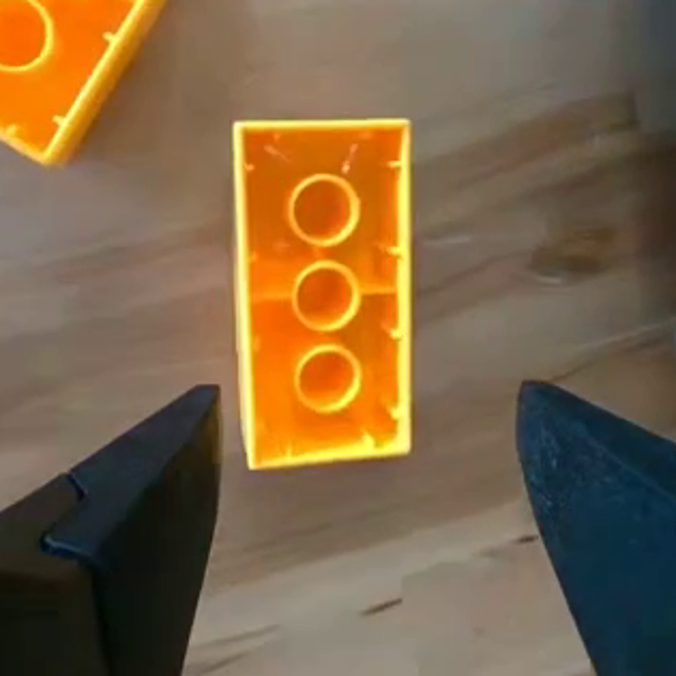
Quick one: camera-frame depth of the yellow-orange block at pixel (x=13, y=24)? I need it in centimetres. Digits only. 11.4
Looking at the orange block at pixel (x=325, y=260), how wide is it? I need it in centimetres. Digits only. 3.2
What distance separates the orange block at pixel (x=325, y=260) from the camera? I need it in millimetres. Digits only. 130
